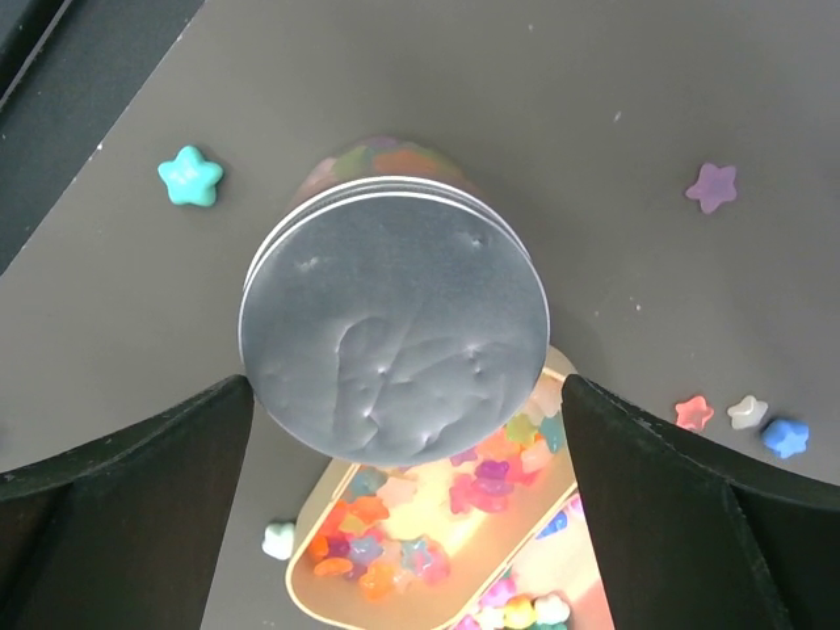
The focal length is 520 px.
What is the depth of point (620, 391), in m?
0.277
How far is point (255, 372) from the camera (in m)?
0.140
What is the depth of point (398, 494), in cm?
28.6
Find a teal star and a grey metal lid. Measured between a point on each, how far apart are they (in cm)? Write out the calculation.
Teal star: at (190, 177), depth ≈ 20.4 cm
Grey metal lid: at (395, 311), depth ≈ 13.5 cm
Offset across the image ≈ 10.1 cm
Depth offset = 20.4 − 13.5 = 6.9 cm
Straight-line distance = √(offset across the image² + depth offset²) = √(10.1² + 6.9²) = 12.2 cm
